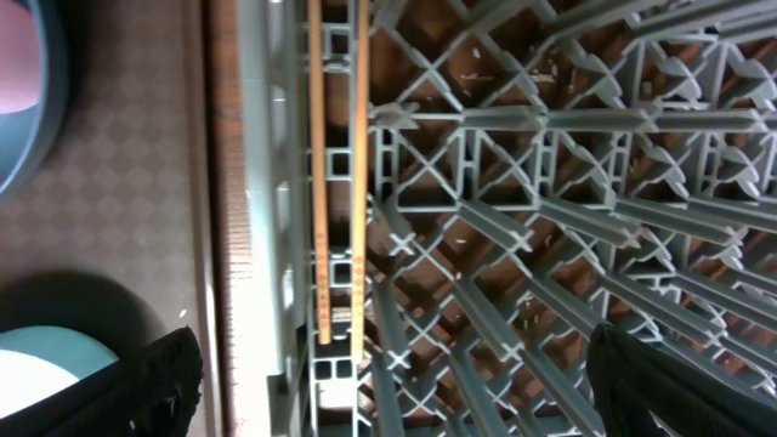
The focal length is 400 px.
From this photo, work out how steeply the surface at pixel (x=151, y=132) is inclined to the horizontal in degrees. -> 0°.
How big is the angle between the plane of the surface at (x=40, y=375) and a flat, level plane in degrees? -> 3°.
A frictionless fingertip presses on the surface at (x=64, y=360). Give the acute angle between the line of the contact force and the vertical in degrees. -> 76°.
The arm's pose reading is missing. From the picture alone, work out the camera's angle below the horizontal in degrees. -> 75°.
